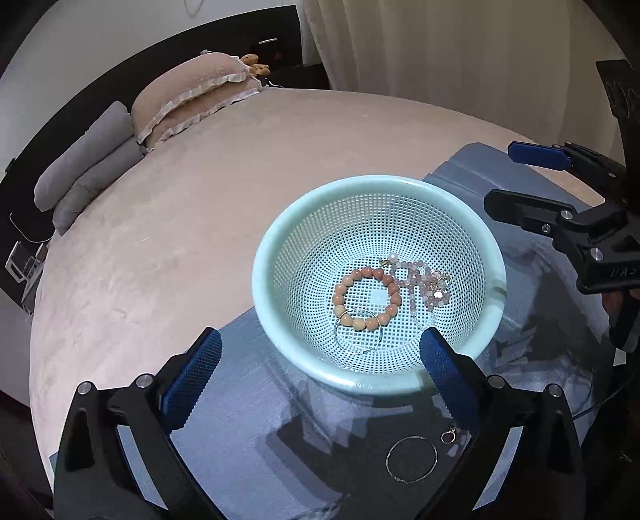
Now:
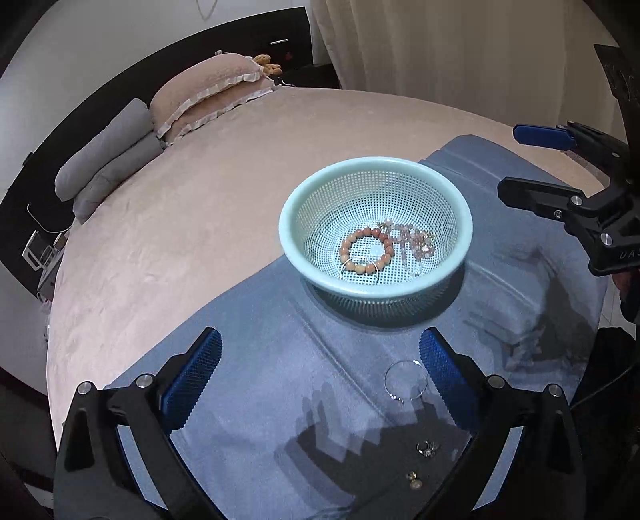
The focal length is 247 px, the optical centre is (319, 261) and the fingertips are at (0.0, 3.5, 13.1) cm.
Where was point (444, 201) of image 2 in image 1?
[460, 230]
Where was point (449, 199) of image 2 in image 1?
[467, 228]
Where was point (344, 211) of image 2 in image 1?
[337, 243]
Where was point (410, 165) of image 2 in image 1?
[420, 186]
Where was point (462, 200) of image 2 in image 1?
[485, 229]
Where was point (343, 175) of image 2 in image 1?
[337, 198]
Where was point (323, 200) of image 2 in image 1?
[314, 229]
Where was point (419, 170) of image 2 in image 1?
[429, 191]
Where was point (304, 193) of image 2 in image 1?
[290, 222]
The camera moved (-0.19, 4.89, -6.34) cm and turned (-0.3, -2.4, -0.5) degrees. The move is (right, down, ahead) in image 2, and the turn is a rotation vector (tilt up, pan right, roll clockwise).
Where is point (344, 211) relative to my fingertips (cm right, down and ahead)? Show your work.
Same point in image 1: (337, 243)
Lens distortion: small
With the camera's turn undone = (337, 243) rotated by (0.3, 2.4, 0.5) degrees = (348, 242)
Disparity in y = 242 − 211 = 31 px
Pixels from centre = 242 − 261 = -19 px
Depth = (focal length × move down − pixels from centre × move ahead) ÷ disparity = (247 × 4.89 − (-19) × (-6.34)) ÷ 31 = (1207.83 − 120.46) ÷ 31 = 1087.37 ÷ 31 = 35.1 cm
Right of the camera = (x − centre x) × depth ÷ focal length = (344 − 319) × 35.1 ÷ 247 = 3.6 cm
Down from the camera = (y − centre y) × depth ÷ focal length = (211 − 261) × 35.1 ÷ 247 = -7.1 cm
From the fingertips = (right, down, depth) − fingertips = (3.6, -7.1, 35.1) − (0.0, 3.5, 13.1) = (3.6, -10.6, 22.0) cm
Between the fingers? no
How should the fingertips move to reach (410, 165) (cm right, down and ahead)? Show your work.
Same point in image 1: (420, 186)
Lens distortion: large, but it has little effect on this depth
With the camera's turn undone = (420, 186) rotated by (0.3, 2.4, 0.5) degrees = (433, 184)
Disparity in x = 433 − 410 = 23 px
Pixels from centre = 433 − 319 = 114 px
Depth = (focal length × move right − pixels from centre × move ahead) ÷ disparity = (247 × (-0.19) − 114 × (-6.34)) ÷ 23 = (-46.93 − (-722.76)) ÷ 23 = 675.83 ÷ 23 = 29.4 cm
Right of the camera ≈ 12.1 cm
Down from the camera ≈ -12.8 cm
From the fingertips = (right, down, depth) − fingertips = (12.1, -12.8, 29.4) − (0.0, 3.5, 13.1) = (12.1, -16.3, 16.3) cm
Between the fingers? no
